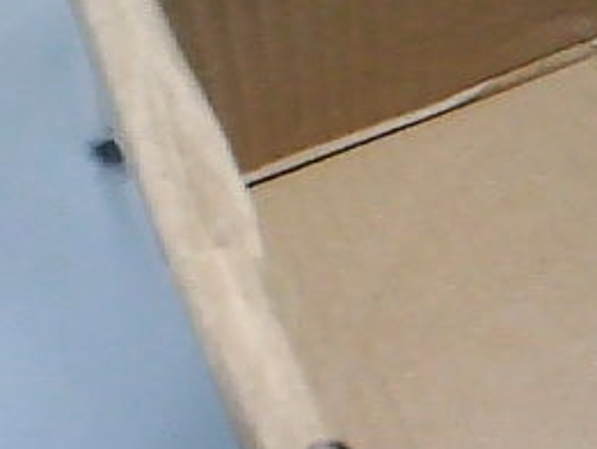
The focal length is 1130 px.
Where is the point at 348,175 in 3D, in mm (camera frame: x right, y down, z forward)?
(15, -14, 338)

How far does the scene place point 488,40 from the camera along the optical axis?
1.087 ft

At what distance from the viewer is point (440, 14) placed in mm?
315

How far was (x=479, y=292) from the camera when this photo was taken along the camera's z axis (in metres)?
0.320

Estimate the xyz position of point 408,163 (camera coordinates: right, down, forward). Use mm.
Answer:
(33, -18, 338)

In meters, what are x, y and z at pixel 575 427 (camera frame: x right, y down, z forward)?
(0.074, 0.054, 0.299)

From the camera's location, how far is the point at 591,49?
0.350 metres

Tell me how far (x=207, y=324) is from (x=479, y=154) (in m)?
0.238

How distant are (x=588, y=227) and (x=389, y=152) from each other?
63mm

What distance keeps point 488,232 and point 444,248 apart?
1.4cm

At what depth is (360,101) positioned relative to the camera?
334 millimetres

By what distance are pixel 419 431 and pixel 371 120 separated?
9.7cm

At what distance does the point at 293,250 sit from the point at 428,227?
4.0 centimetres

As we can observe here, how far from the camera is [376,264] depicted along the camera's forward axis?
1.059 feet

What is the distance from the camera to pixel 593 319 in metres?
0.315

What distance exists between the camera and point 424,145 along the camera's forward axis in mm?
341

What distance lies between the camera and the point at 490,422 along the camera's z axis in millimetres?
300
